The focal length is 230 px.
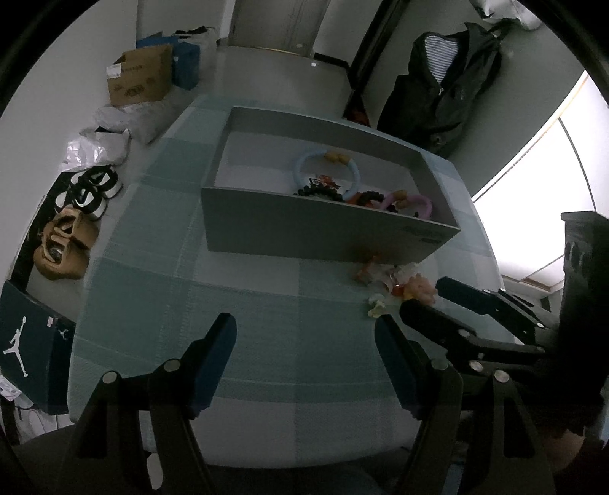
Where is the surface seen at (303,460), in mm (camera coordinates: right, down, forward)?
(0, 122, 103)

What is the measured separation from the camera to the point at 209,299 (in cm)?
13.7

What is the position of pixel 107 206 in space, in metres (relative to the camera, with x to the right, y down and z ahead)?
(-0.620, -0.167, 0.538)

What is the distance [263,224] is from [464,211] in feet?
0.96

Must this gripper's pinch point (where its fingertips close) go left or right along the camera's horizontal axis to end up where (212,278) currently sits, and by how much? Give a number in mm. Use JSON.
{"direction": "left", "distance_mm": 59}

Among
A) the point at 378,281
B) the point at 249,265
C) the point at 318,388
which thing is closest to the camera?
the point at 318,388

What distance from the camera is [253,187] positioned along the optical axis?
7.34 inches

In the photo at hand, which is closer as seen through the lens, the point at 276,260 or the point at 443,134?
the point at 276,260

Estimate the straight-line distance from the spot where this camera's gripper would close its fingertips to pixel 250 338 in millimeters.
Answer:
34

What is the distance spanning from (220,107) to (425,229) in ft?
0.89

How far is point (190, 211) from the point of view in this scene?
0.530ft

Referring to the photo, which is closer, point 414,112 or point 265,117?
point 265,117

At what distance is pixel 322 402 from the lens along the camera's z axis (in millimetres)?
126

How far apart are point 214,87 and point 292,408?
1.47 metres

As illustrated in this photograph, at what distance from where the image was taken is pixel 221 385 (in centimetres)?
11.5

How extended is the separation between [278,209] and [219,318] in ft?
0.20

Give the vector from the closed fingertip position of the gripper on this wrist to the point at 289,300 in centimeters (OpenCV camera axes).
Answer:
(-0.9, -0.8, 2.2)

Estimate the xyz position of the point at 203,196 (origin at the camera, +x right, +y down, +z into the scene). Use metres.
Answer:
(-0.049, -0.031, 0.106)

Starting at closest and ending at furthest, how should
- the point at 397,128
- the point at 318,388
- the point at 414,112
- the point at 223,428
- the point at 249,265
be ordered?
the point at 223,428, the point at 318,388, the point at 249,265, the point at 414,112, the point at 397,128

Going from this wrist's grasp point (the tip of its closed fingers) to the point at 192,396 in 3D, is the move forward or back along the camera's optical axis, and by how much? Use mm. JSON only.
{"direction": "back", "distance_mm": 72}

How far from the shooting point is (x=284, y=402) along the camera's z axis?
12.0 cm

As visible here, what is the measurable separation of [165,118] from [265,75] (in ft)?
2.95

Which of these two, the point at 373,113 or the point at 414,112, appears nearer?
the point at 414,112

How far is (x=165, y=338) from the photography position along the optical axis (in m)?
0.12

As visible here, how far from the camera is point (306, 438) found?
112 millimetres

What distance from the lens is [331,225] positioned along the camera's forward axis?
13.6 centimetres

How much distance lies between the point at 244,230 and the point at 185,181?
89mm
